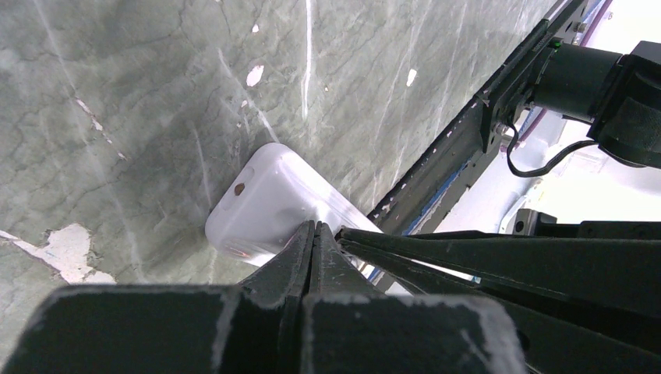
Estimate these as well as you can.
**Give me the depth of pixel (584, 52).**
31 cm

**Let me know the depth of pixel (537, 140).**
56 cm

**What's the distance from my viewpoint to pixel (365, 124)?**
18 cm

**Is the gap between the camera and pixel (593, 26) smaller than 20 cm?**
nope

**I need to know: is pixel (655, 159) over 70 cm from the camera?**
nope

